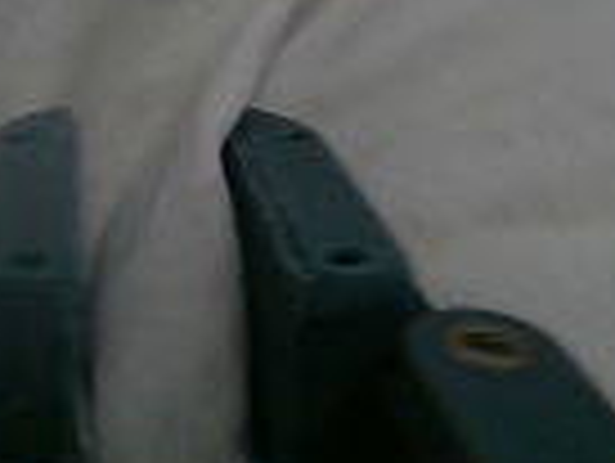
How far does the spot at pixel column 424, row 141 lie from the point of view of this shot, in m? 0.150m
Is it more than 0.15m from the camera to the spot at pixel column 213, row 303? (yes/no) no
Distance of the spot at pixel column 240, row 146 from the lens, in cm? 10.1cm
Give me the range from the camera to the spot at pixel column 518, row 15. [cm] 18.1cm
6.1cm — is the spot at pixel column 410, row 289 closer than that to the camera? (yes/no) no
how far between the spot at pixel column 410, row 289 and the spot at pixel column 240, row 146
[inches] 1.1in
